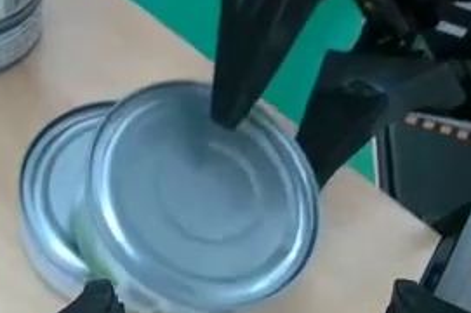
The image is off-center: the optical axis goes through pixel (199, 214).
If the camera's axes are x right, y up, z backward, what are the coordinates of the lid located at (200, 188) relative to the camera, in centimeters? (0.0, 0.9, -19.8)
